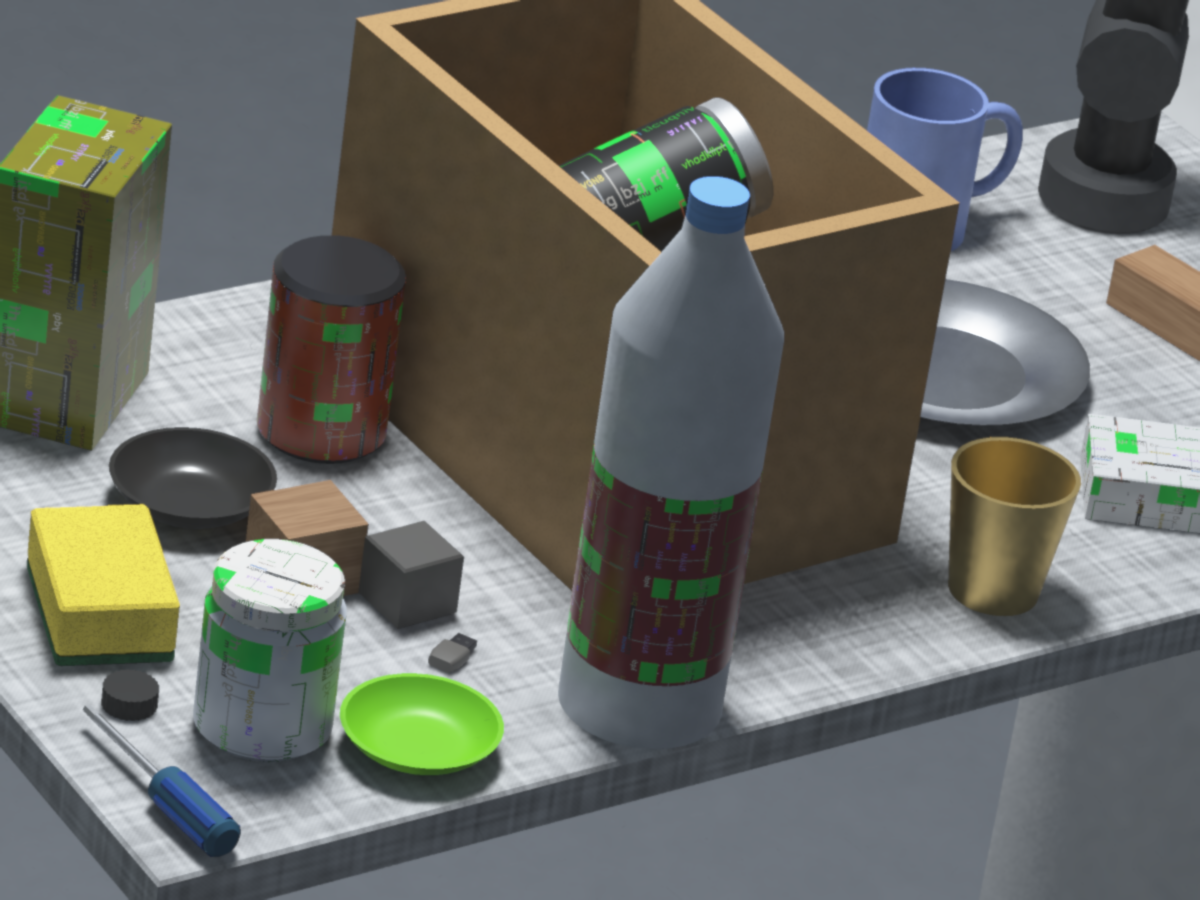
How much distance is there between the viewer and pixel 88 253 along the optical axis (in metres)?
2.93

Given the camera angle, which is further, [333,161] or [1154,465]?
[333,161]

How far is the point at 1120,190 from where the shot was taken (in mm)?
3342

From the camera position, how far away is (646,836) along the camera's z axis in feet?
13.41

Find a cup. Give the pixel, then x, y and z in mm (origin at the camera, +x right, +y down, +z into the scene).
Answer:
[1006,522], at (221, 39, 2927)

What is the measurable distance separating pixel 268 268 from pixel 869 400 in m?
1.86

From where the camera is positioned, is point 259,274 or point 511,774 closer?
point 511,774

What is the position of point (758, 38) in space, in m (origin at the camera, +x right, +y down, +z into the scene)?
(0.155, -0.401, 5.243)

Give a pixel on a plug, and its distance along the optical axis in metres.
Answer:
(452,653), 2.855 metres

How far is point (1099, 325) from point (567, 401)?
48.5 centimetres

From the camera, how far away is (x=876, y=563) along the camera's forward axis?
9.841ft

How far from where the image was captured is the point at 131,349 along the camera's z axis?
302.4cm

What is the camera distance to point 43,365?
9.765ft

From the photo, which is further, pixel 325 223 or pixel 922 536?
pixel 325 223

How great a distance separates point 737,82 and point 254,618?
1.642ft

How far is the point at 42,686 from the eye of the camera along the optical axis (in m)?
2.80

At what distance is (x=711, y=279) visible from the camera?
269.3 cm

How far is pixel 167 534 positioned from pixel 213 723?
205 mm

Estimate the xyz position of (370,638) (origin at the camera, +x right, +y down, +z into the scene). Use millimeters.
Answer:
(-123, 101, 2872)
